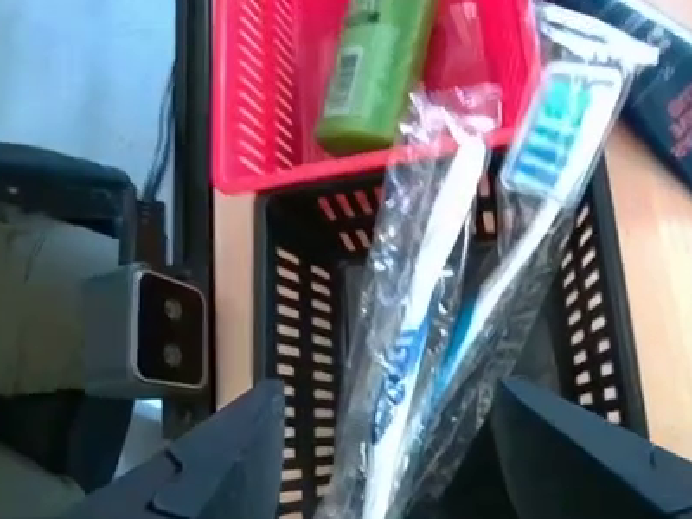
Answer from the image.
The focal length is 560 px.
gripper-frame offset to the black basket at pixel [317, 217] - left 0.021 m, up 0.012 m, forward 0.108 m
